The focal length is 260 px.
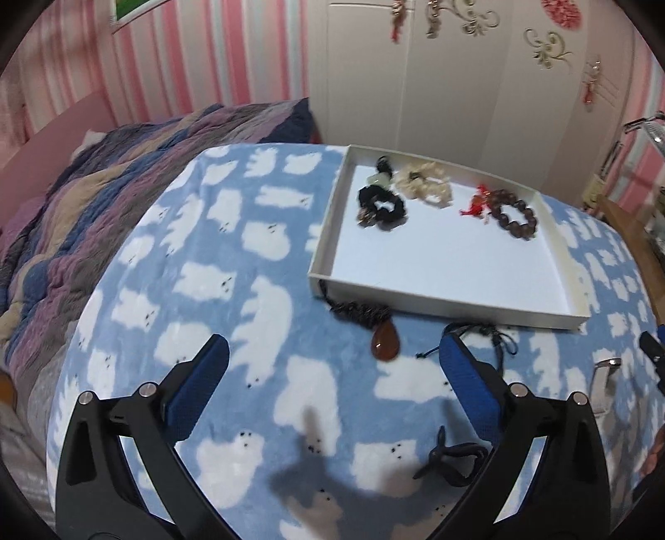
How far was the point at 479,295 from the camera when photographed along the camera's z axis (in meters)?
0.240

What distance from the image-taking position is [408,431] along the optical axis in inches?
6.52

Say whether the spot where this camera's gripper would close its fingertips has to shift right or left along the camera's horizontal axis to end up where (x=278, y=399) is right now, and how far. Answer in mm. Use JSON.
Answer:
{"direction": "left", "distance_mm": 42}

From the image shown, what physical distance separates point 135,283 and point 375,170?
1.189 feet

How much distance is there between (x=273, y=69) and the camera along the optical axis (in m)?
1.277

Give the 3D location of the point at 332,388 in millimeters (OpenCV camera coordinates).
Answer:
(0, 98, 188)

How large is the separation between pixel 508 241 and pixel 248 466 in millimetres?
384

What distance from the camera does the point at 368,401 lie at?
0.597ft

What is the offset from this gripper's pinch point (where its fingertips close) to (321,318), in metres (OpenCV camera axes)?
(-0.010, 0.013, 0.095)

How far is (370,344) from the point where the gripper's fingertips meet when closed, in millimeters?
93

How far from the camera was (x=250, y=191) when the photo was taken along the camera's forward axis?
330mm

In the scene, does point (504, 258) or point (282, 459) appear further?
point (504, 258)

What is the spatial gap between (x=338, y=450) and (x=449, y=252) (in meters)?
0.233

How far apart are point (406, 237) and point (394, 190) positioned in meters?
0.091

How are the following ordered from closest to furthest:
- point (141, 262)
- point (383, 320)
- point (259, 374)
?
point (259, 374) < point (383, 320) < point (141, 262)

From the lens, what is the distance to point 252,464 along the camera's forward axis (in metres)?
0.146

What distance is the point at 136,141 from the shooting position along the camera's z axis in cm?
108.4

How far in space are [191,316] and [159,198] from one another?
23.9 cm

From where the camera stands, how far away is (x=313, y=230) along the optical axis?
0.288 meters

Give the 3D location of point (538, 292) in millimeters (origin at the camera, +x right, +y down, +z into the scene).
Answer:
(256, 33, 241)

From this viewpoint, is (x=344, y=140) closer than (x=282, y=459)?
No

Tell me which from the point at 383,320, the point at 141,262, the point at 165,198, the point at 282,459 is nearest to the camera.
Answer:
the point at 282,459

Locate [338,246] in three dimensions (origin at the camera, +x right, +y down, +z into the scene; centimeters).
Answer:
(0.6, -2.0, 27.4)

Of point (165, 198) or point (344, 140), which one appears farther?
point (344, 140)

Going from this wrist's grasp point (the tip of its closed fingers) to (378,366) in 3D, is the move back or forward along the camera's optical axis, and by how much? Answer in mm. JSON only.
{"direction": "forward", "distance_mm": 69}

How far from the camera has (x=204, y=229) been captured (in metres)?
0.289

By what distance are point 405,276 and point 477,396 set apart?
18.8cm
